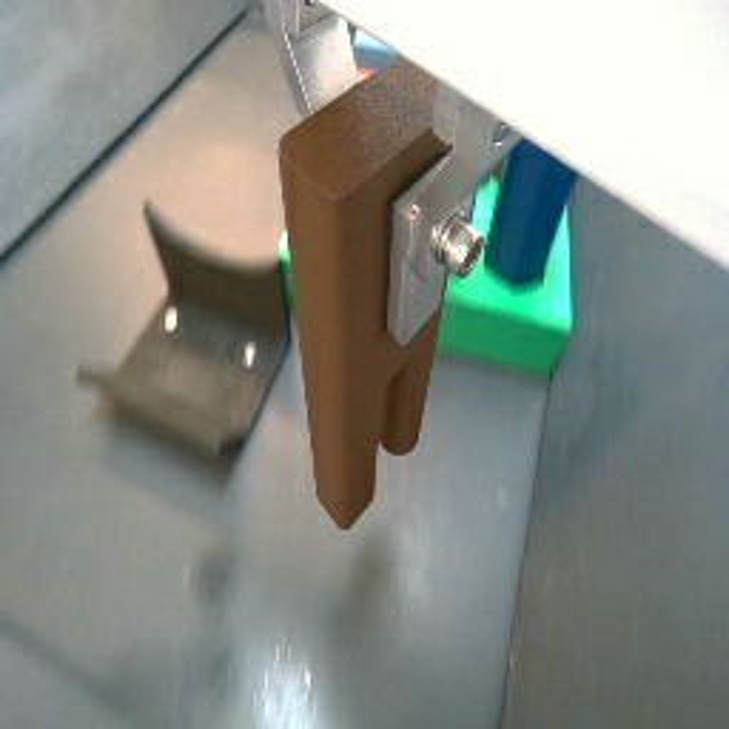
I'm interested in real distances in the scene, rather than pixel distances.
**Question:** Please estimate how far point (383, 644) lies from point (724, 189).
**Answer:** around 264 millimeters

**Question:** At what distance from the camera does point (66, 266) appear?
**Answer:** around 421 millimeters

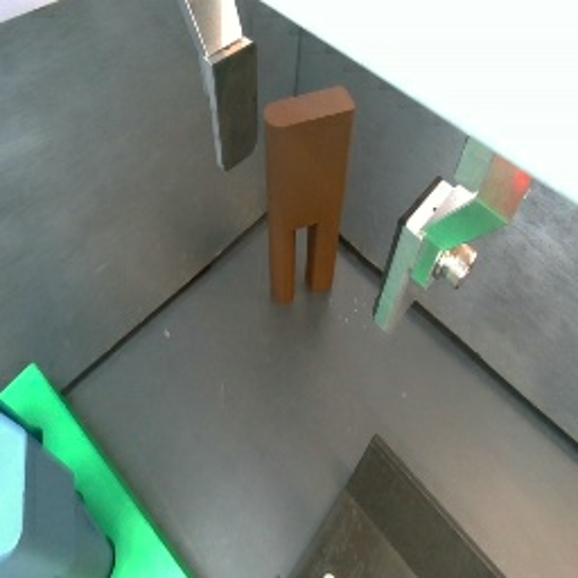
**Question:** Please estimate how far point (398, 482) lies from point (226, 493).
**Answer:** around 127 millimeters

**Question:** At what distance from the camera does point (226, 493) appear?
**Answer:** around 271 millimeters

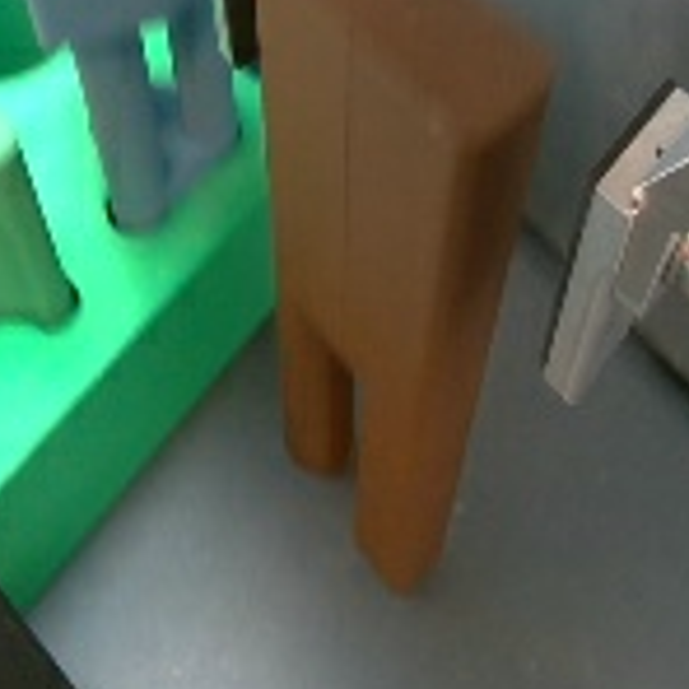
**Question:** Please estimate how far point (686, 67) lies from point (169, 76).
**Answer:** around 190 millimeters

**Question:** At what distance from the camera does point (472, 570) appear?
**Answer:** around 242 millimeters

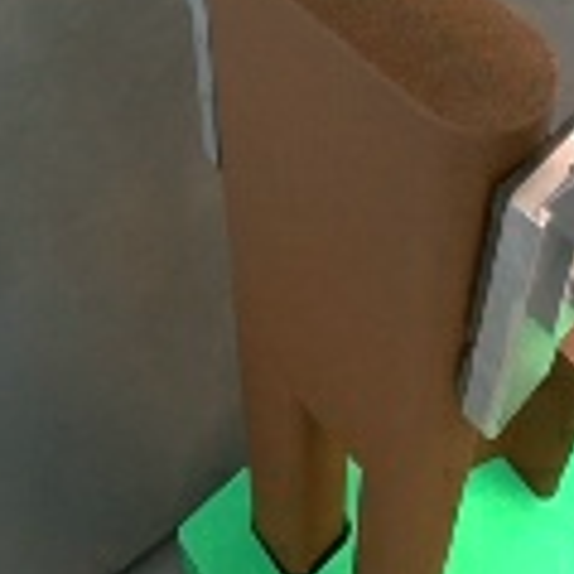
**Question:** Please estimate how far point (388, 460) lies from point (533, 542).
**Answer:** around 100 millimeters

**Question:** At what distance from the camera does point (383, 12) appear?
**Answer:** around 129 millimeters

